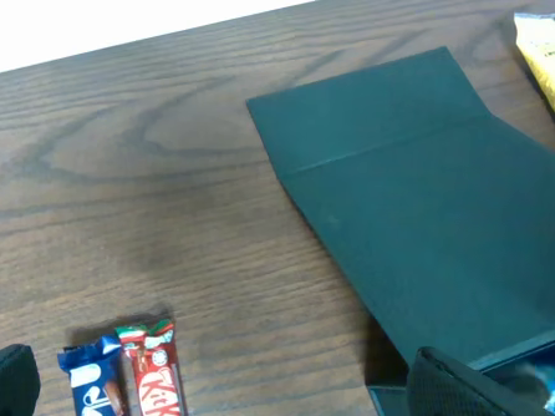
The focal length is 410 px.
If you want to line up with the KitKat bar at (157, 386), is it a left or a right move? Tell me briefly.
Left, judging by the image.

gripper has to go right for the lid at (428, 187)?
yes

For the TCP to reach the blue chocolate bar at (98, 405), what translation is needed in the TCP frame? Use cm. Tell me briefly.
Looks like 7.3 cm left, 13.6 cm down and 10.1 cm forward.

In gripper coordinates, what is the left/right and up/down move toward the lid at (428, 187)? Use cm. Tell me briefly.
Go 15.4 cm right and 3.3 cm down.

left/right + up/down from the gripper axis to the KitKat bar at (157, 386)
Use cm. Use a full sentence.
It's 3.8 cm left and 13.0 cm down in the gripper's frame.

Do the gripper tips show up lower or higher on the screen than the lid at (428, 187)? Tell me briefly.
The gripper tips are lower in the image.

